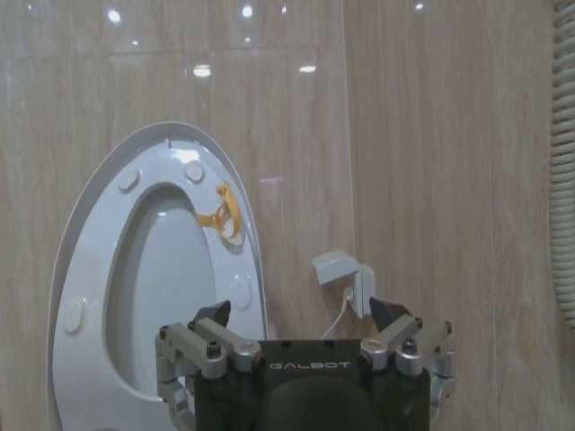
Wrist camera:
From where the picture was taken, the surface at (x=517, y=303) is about three hundred forty millimetres away.
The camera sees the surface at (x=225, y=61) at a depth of eight hundred forty-seven millimetres.
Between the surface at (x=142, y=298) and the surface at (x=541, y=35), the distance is six hundred sixty-five millimetres.
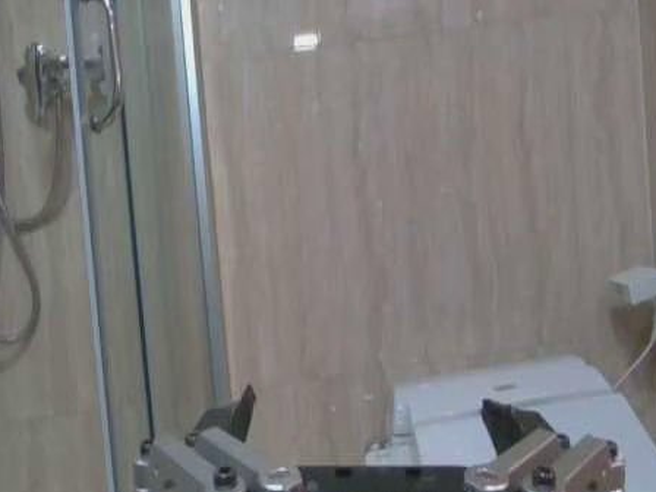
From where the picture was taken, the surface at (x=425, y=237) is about one thousand one hundred sixteen millimetres away.
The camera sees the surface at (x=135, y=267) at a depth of seven hundred fifty-six millimetres.
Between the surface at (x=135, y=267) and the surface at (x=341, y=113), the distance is five hundred fifty-three millimetres.
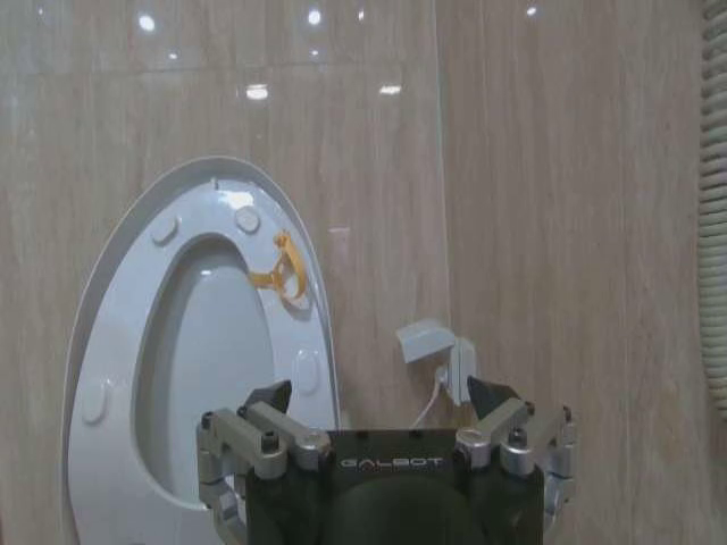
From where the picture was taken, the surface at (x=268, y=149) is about eight hundred forty-nine millimetres away.
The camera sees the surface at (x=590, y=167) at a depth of four hundred eleven millimetres.
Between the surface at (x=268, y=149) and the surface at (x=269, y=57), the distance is one hundred fifty-six millimetres.
